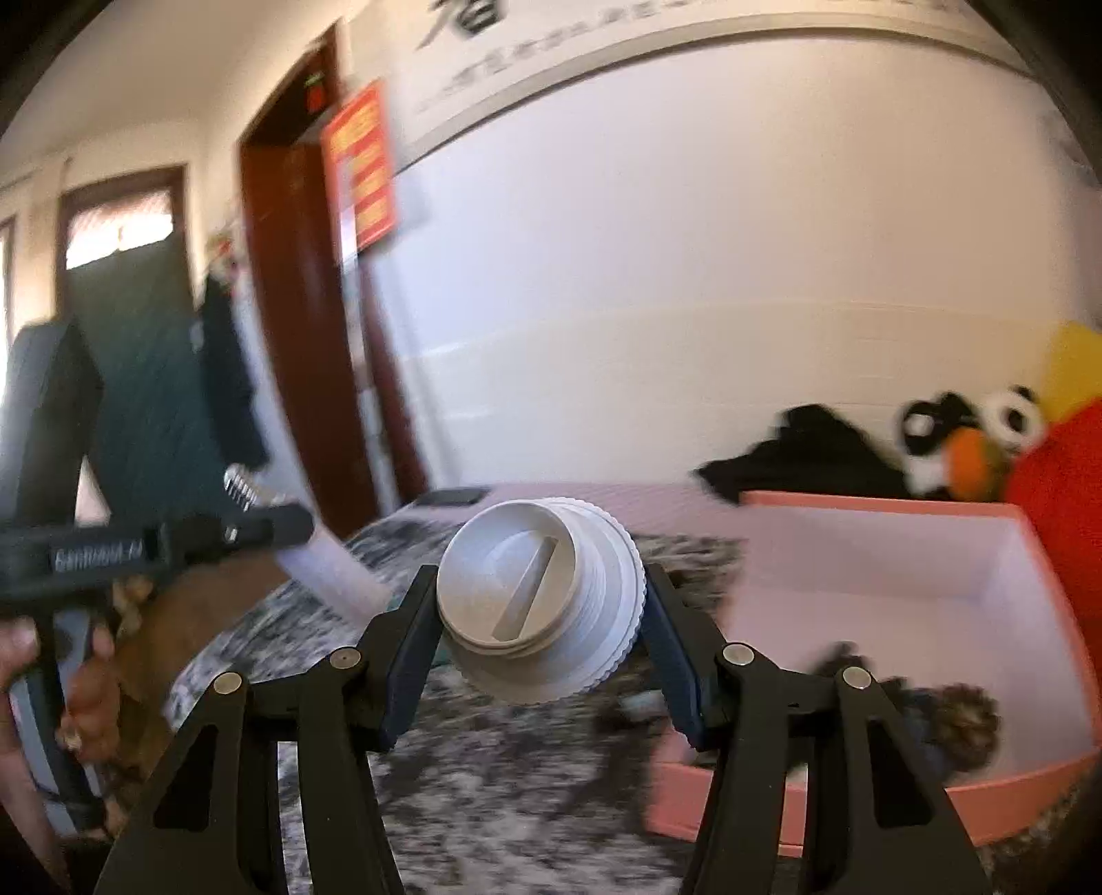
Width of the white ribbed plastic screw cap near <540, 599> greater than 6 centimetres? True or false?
False.
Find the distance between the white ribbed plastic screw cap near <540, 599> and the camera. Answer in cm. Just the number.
8.4
